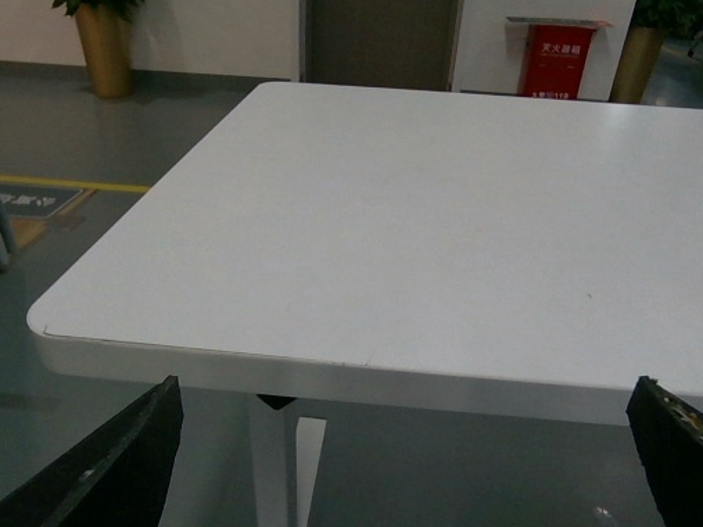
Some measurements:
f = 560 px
Prompt: Need depth of the table seen at 463,240 from the camera. Use cm.
Response: 39.9 cm

Prompt: Need depth of the spot at pixel 133,287 from the camera. Use cm.
Response: 32.6 cm

Prompt: Need depth of the spot at pixel 43,309 from the camera. Use cm.
Response: 29.9 cm

